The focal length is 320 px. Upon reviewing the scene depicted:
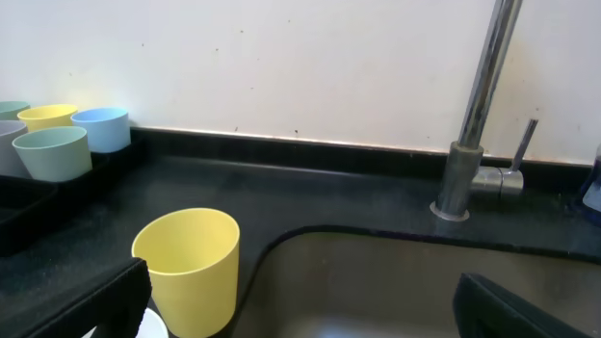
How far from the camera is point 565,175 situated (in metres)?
0.45

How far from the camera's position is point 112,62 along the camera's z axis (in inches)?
19.70

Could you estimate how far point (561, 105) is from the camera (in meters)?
0.43

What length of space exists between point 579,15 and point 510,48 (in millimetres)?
75

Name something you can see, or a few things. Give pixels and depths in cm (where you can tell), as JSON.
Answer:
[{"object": "steel tap", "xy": [482, 110], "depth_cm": 34.1}, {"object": "steel sink", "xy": [380, 274], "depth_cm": 34.3}, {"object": "yellow plastic cup", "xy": [189, 264]}]

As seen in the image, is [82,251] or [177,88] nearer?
[82,251]

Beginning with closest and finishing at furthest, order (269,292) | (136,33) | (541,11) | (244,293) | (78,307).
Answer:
(78,307) → (244,293) → (269,292) → (541,11) → (136,33)

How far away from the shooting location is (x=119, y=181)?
18.34 inches

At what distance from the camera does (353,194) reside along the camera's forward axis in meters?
0.44

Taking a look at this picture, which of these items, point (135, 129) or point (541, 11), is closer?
point (541, 11)

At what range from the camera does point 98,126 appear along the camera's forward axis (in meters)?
0.46

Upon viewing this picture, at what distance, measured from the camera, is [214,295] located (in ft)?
0.74

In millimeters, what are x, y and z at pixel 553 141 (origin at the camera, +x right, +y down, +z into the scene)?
(363, -40, 448)

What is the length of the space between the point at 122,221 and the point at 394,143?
390 mm

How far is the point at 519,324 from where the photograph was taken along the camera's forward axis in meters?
0.07

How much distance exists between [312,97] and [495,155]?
28.8cm

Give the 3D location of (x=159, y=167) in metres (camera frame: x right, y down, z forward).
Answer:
(-0.228, -0.003, 0.510)

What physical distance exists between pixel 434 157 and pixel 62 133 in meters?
0.52
